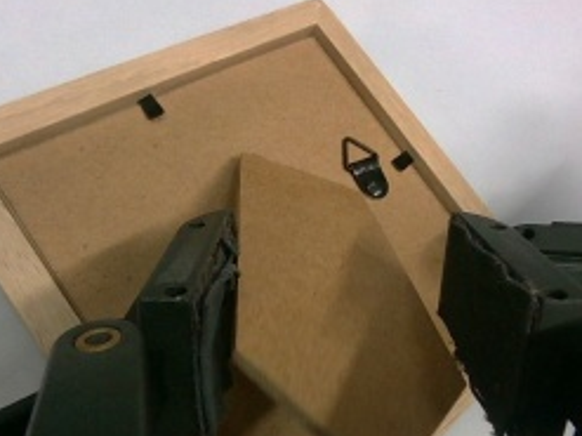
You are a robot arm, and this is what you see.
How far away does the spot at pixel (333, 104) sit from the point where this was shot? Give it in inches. 6.0
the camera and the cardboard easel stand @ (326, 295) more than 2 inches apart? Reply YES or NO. YES
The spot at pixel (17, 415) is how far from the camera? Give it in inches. 2.5
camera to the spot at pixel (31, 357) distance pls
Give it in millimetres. 124
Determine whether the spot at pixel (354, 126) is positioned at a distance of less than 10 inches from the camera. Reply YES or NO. YES
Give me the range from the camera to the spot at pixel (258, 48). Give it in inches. 5.8
